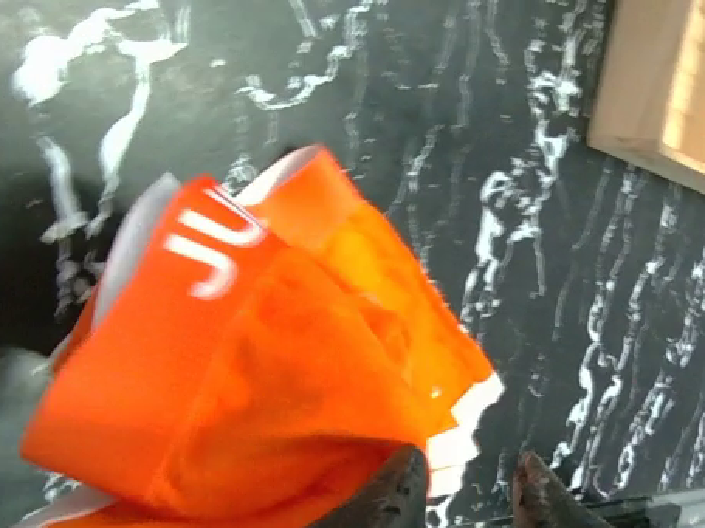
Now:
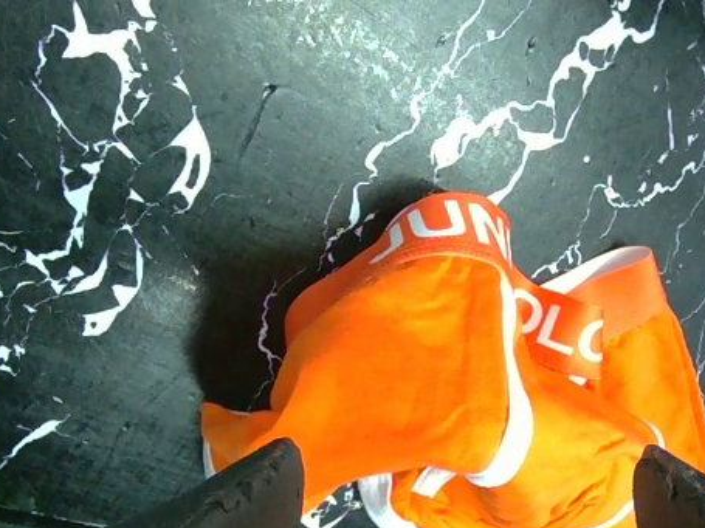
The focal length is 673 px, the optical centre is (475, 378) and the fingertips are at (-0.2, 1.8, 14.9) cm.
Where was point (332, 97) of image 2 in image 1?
out of view
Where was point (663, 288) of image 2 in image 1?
[354, 185]
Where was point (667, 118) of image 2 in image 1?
[293, 2]
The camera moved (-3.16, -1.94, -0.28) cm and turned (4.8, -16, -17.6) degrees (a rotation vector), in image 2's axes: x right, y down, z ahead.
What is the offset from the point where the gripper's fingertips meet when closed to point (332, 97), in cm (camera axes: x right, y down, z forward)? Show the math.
Same point in image 1: out of view, so can't triangulate
Depth ≈ 21.8 cm
Right of the camera = (x - centre x) * depth / focal length = (332 - 475) * 21.8 / 673 = -4.6 cm
Down from the camera = (y - centre y) * depth / focal length = (97 - 378) * 21.8 / 673 = -9.1 cm
Offset = (right, down, depth) - fingertips = (-4.6, -9.1, 21.8) - (-0.2, 1.8, 14.9) = (-4.4, -10.9, 6.9) cm
Would closing now pinch that exact spot? no
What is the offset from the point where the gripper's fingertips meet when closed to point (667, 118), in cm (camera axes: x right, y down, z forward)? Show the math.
Same point in image 1: (293, 2)
Lens distortion: small
With the camera's turn undone = (293, 2) rotated by (-4.8, 16, 17.6) degrees = (592, 69)
Parallax in x = 592 - 667 = -75 px
Pixels from centre = 592 - 475 = 117 px
Depth = (focal length * move right - pixels from centre * move ahead) / parallax = (673 * (-3.16) - 117 * (-0.28)) / (-75) = (-2126.68 - (-32.76)) / (-75) = -2093.92 / (-75) = 27.9 cm
Right of the camera = (x - centre x) * depth / focal length = (667 - 475) * 27.9 / 673 = 8.0 cm
Down from the camera = (y - centre y) * depth / focal length = (118 - 378) * 27.9 / 673 = -10.8 cm
Offset = (right, down, depth) - fingertips = (8.0, -10.8, 27.9) - (-0.2, 1.8, 14.9) = (8.2, -12.6, 13.0) cm
Would closing now pinch that exact spot? no
